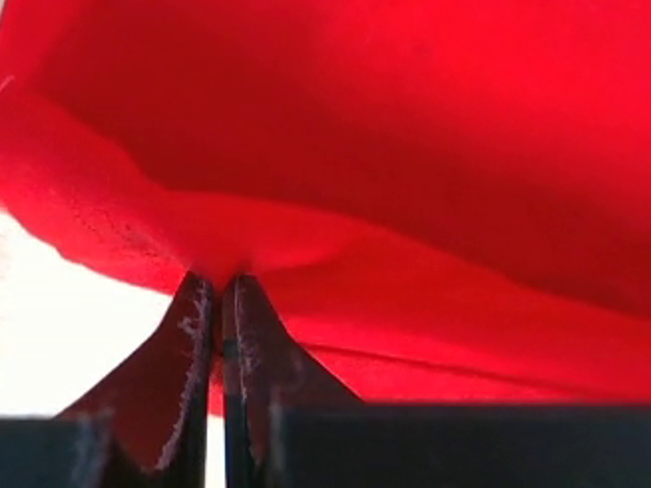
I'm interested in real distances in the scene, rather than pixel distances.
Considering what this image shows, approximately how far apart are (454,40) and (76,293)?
138 mm

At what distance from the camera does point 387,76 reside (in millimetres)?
201

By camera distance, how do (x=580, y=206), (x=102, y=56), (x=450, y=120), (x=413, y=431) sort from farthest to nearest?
(x=580, y=206) > (x=450, y=120) > (x=102, y=56) > (x=413, y=431)

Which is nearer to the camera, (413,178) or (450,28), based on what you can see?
(450,28)

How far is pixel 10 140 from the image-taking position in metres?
0.197

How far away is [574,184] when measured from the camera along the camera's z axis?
0.751 feet

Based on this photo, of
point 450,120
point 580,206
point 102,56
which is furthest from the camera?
point 580,206

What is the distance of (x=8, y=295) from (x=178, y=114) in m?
0.089

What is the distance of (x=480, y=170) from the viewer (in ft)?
0.732

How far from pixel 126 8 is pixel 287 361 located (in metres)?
0.118

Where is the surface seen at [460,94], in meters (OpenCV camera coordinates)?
(0.035, -0.039, 0.207)

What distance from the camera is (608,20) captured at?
19.7cm

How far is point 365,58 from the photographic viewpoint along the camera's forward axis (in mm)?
197

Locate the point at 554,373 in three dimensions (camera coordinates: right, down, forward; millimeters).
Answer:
(74, 42, 268)

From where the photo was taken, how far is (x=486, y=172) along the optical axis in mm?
224

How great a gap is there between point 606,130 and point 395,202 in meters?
0.060

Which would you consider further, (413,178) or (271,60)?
(413,178)

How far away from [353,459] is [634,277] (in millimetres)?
237

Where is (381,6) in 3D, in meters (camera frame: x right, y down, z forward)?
(0.013, -0.057, 0.188)

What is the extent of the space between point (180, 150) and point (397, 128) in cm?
5.9

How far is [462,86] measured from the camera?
206 mm

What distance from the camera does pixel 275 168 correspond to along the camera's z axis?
21.6 cm

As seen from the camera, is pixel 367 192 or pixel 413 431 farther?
pixel 367 192
